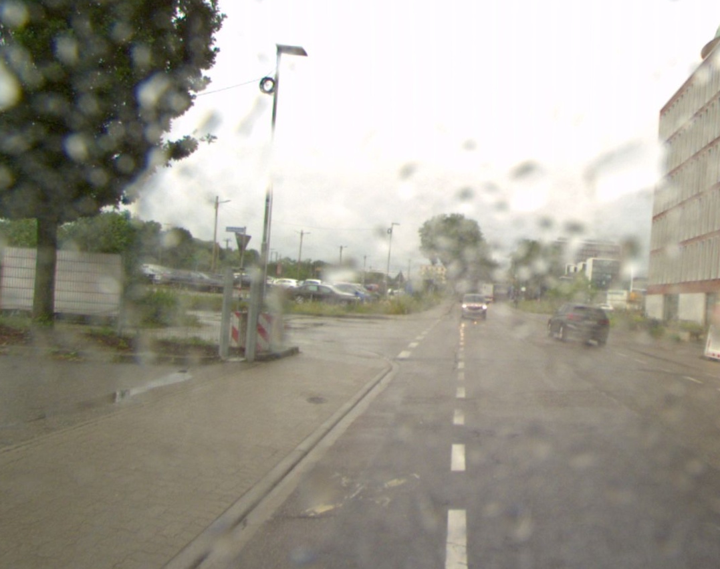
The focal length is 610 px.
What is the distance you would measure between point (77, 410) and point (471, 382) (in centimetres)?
602

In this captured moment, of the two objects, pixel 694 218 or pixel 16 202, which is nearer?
pixel 16 202

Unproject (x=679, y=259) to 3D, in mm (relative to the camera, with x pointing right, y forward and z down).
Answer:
(26520, 46084, -2112)

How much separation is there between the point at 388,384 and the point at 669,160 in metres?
50.3

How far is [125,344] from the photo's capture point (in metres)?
13.1

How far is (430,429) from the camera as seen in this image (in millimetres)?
7548

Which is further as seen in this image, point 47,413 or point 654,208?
point 654,208

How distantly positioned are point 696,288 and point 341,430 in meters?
42.3

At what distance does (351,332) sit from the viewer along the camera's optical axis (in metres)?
23.5

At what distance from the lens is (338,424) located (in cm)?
785

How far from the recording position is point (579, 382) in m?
10.7

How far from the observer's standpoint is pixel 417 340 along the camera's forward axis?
21.0m

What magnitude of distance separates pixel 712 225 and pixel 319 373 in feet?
125

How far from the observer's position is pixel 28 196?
1183 centimetres

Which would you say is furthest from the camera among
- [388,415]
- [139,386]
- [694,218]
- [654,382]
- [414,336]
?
[694,218]

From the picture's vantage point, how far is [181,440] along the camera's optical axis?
21.5 feet

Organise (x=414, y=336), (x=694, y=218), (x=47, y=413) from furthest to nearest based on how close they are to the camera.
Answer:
(x=694, y=218)
(x=414, y=336)
(x=47, y=413)

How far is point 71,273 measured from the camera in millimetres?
13390

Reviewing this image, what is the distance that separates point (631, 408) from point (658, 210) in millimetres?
52739

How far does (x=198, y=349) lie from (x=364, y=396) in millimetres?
4564

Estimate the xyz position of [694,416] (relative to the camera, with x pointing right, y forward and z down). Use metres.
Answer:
(4.75, 7.77, 1.87)

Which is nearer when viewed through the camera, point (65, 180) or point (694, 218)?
point (65, 180)

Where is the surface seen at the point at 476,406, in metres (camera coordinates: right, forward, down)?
(1.75, 8.53, 1.76)
